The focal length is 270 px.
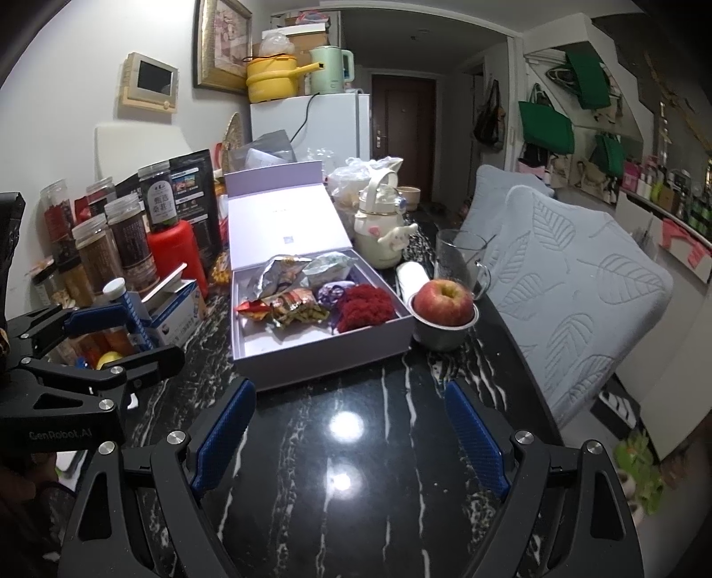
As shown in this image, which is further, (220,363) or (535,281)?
(535,281)

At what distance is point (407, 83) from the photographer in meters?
2.875

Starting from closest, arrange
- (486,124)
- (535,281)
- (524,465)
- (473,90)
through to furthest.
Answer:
(524,465) → (535,281) → (486,124) → (473,90)

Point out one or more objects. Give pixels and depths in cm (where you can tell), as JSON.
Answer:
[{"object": "apple", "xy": [443, 300], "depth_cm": 32.2}, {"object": "white kettle", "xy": [383, 231], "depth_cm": 49.1}, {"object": "silver snack bag", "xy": [281, 278], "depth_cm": 41.9}, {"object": "glass", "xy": [459, 262]}, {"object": "red canister", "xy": [176, 254], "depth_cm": 38.8}, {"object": "pale printed bag", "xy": [329, 267], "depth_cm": 43.1}]

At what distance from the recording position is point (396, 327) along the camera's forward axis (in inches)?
13.16

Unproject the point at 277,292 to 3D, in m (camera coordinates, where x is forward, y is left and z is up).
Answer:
(0.421, 0.115, 0.017)

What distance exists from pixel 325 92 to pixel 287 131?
0.792ft

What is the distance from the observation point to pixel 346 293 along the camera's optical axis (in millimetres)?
386

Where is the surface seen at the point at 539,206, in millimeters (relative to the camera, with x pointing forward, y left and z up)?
(467, -411, 211)

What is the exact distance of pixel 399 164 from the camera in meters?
0.582

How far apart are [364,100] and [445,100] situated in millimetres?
2994

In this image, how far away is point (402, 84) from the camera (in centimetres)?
288.9

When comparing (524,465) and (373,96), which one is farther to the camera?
(373,96)

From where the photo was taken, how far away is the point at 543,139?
4.098ft

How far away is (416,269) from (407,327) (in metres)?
0.184

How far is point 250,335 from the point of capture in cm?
39.2

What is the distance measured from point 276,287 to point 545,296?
1.612 feet

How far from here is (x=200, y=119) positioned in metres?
0.687
